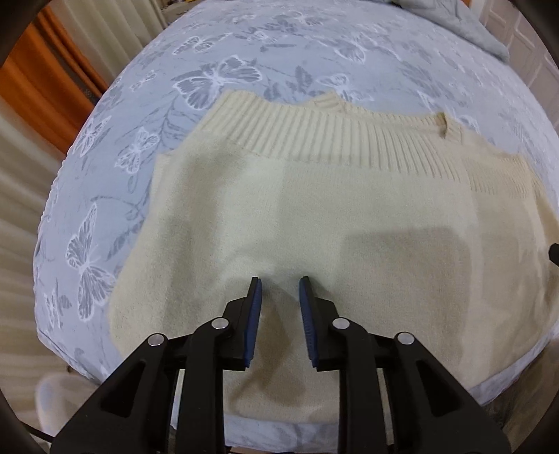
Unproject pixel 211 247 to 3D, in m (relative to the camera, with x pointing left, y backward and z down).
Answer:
(0.043, -0.132, 0.013)

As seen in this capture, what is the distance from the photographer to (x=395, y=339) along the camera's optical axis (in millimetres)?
64

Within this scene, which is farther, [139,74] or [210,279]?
[139,74]

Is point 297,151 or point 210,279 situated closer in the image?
point 210,279

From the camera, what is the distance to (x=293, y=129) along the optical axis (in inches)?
6.37

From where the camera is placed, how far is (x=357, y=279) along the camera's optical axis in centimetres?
11.9

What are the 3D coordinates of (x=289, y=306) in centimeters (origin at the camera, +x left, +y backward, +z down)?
(-0.6, -12.0, 4.6)

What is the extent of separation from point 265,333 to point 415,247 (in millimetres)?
109

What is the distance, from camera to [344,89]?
0.704 ft

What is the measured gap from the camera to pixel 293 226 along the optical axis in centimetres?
13.5

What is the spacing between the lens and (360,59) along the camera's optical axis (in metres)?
0.241

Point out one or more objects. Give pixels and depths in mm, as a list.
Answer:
- cream knitted sweater [332,217]: 134 mm
- pale blue butterfly-print cover [279,42]: 270 mm

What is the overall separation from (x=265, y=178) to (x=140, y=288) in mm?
110

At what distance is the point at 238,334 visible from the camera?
0.074m

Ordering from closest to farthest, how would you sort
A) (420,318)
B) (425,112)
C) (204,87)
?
(420,318)
(425,112)
(204,87)

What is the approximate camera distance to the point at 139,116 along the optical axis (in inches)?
9.27

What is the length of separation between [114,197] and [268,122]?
19.1 centimetres

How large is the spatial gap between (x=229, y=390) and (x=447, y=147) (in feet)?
0.894
